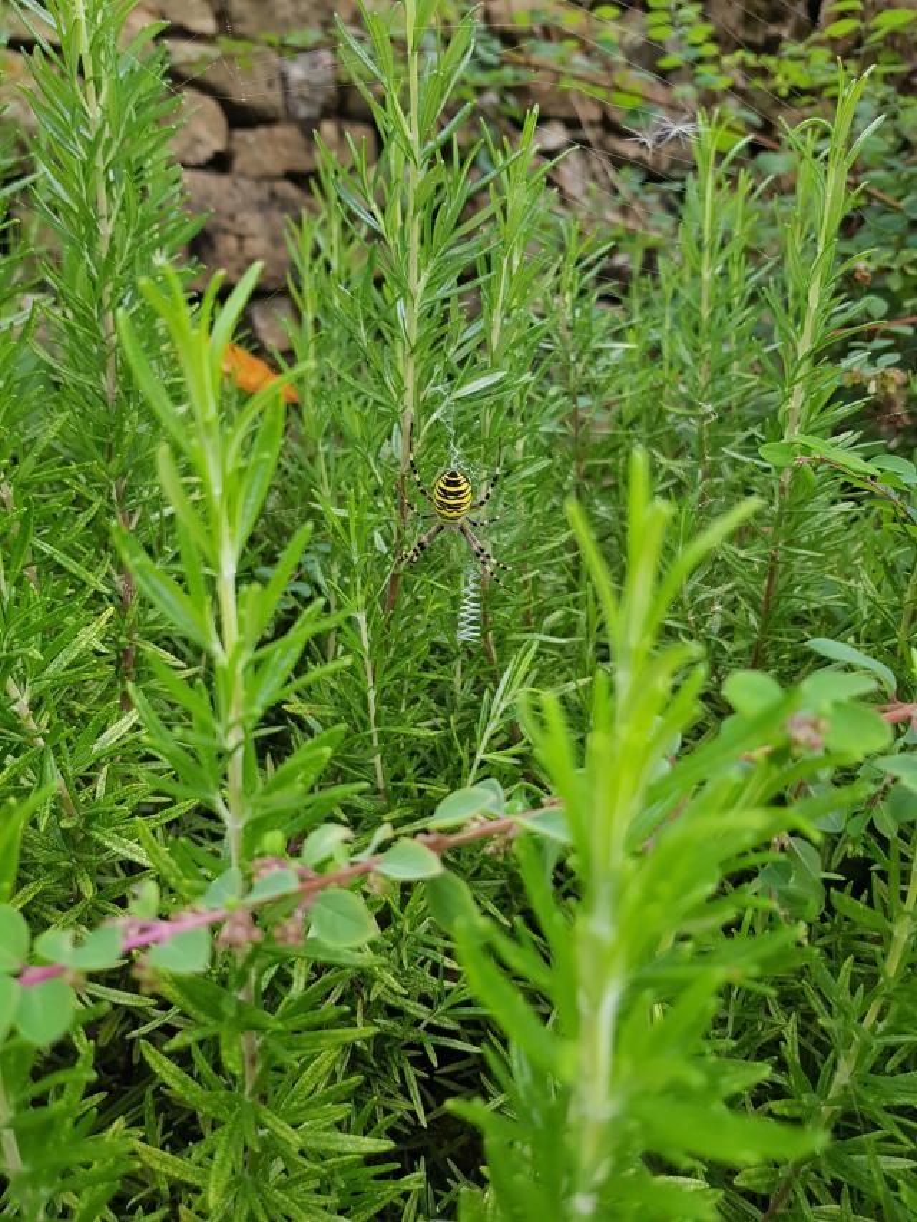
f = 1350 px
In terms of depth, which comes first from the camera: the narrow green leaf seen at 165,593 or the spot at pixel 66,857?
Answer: It's the narrow green leaf seen at 165,593.
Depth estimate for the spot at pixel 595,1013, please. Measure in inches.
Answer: Estimated at 8.1 in.
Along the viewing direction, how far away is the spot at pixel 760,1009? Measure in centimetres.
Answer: Looks like 32.7 cm.
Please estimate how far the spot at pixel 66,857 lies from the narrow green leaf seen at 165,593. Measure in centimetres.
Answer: Close to 11.9 cm.
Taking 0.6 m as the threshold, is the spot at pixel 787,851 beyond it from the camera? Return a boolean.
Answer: False
